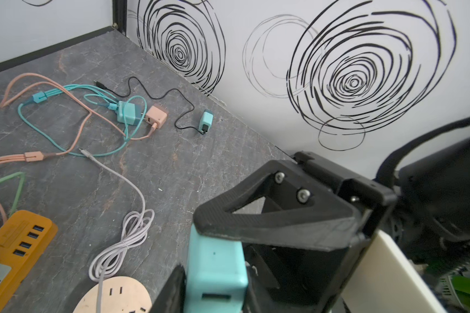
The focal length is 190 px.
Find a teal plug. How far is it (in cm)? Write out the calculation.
Position in the image: (215, 272)
Edges: (186, 277), (248, 282)
Size in pixels = √((248 - 186)² + (282 - 277)²) = 62 px
Physical size ≈ 2.6 cm
Depth = focal length · physical size / size in pixels = 190 · 2.6 / 62 = 8.0 cm
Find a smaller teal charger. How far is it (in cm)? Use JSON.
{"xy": [206, 121], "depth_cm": 47.6}
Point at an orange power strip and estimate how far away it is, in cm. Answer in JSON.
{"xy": [11, 246], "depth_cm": 23.8}
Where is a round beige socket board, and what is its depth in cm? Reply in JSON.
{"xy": [111, 304], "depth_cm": 25.1}
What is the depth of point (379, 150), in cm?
54.9
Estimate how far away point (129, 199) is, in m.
0.351
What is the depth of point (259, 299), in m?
0.068
